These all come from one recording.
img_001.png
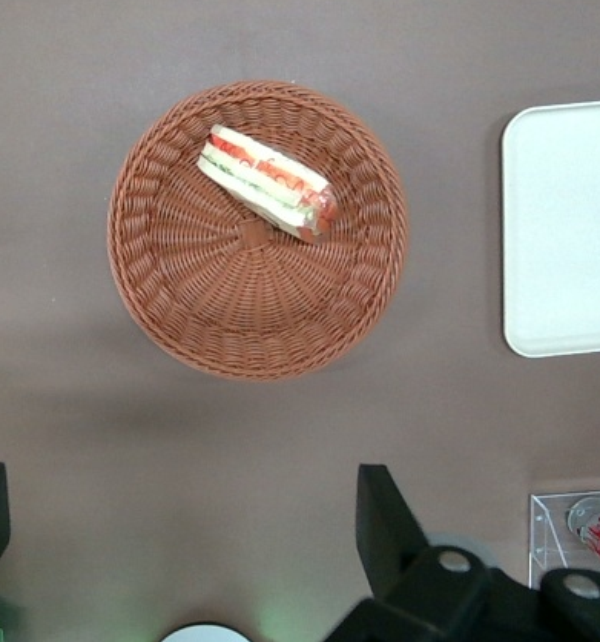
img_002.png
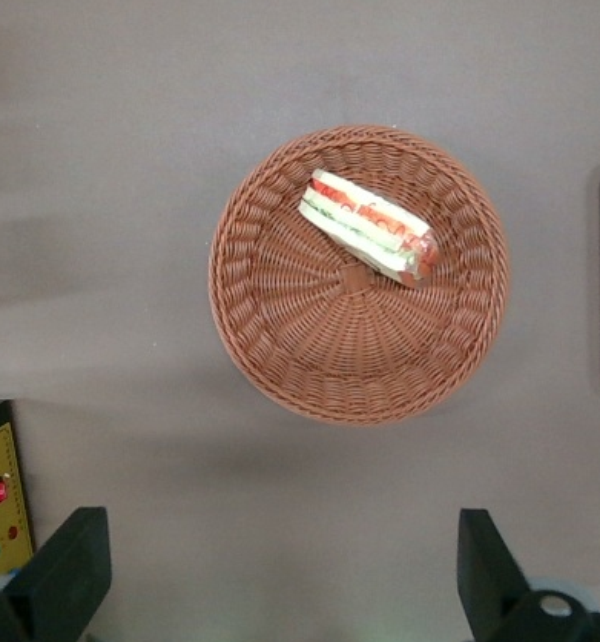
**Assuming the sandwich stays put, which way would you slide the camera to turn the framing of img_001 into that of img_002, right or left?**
left

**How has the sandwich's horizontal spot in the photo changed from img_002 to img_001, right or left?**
left

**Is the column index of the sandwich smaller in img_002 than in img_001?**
no

